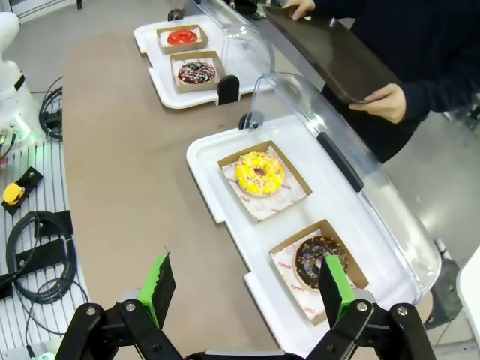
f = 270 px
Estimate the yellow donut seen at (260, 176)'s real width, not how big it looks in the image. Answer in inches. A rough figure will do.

about 4 inches

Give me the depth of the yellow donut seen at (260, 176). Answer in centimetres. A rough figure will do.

about 50 centimetres

